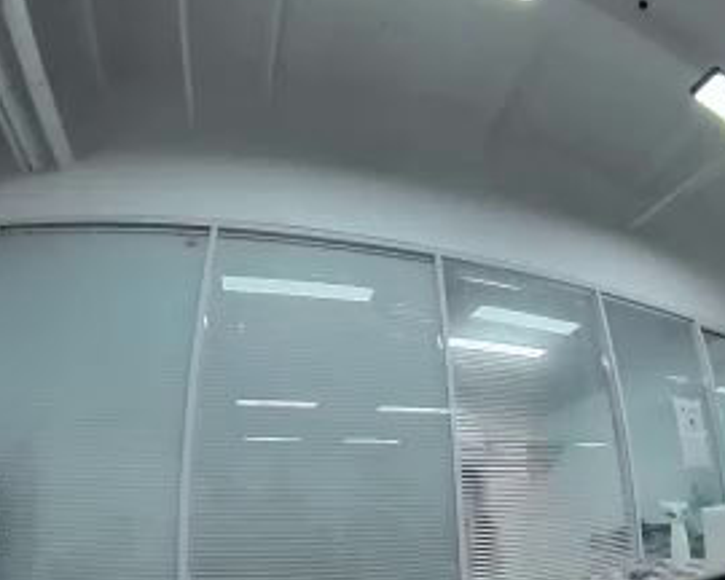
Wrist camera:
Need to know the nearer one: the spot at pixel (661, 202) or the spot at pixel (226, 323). spot at pixel (226, 323)
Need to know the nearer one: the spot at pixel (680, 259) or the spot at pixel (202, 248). spot at pixel (202, 248)
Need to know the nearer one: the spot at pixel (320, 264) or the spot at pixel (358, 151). spot at pixel (320, 264)
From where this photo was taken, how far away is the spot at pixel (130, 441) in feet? 4.3
